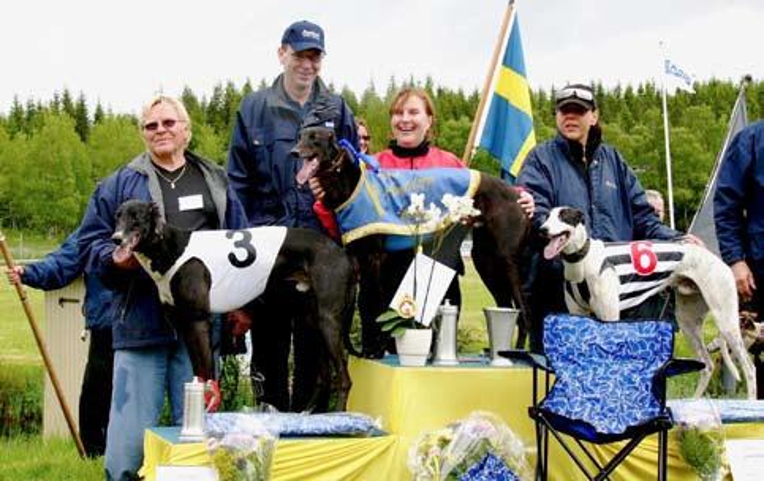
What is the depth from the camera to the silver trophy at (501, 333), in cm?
488.3
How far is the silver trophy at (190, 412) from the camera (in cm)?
409.4
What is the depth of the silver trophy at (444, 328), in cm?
484.4
